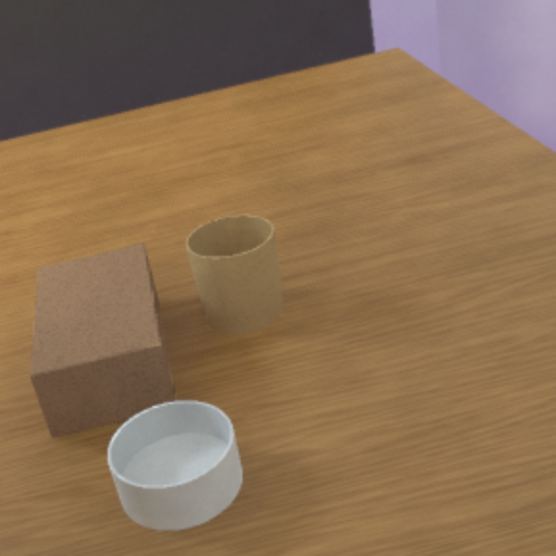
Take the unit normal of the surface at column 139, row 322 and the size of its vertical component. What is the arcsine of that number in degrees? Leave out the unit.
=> 90
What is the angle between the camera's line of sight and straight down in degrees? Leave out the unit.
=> 60
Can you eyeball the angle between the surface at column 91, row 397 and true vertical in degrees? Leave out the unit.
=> 0
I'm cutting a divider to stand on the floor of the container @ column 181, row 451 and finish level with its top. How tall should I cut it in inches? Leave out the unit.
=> 0.7
